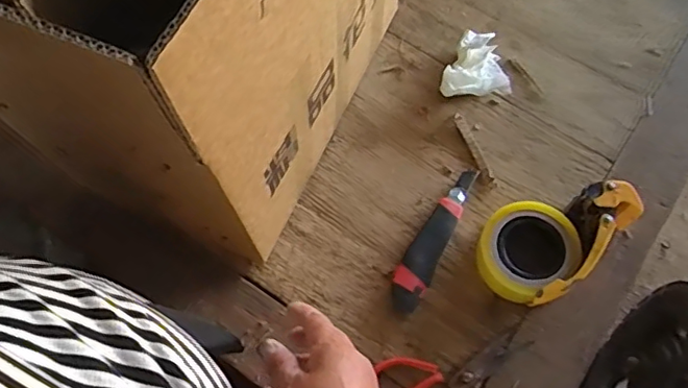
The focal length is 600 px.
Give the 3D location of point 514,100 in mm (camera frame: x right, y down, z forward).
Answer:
(222, -121, 781)

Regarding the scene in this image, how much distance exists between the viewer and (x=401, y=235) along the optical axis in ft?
2.322

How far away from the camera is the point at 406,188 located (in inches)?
28.94

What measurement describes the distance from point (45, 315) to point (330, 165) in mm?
491

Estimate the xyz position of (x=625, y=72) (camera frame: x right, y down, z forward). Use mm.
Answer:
(373, -161, 793)

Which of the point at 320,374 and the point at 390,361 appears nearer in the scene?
the point at 320,374

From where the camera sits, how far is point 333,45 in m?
0.564

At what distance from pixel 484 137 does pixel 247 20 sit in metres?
0.455

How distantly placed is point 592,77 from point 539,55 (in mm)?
74

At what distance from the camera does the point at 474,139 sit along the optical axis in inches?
29.74

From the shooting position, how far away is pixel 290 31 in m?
0.445

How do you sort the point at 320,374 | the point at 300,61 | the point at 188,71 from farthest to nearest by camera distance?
the point at 300,61, the point at 320,374, the point at 188,71

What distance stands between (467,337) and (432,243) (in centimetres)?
11.2

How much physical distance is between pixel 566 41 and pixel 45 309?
2.416ft

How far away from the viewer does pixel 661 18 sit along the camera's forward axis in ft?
2.748

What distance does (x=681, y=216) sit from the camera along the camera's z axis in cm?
137.7

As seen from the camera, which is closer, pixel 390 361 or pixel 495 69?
pixel 390 361

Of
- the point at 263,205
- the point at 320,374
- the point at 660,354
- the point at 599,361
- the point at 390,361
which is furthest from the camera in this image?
the point at 599,361

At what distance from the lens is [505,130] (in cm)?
76.1

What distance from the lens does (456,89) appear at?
2.460 ft

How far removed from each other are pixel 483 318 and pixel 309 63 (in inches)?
13.80

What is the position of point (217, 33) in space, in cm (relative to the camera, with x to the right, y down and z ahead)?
(-7.2, -9.1, 34.1)

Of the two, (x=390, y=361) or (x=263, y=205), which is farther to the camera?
(x=390, y=361)
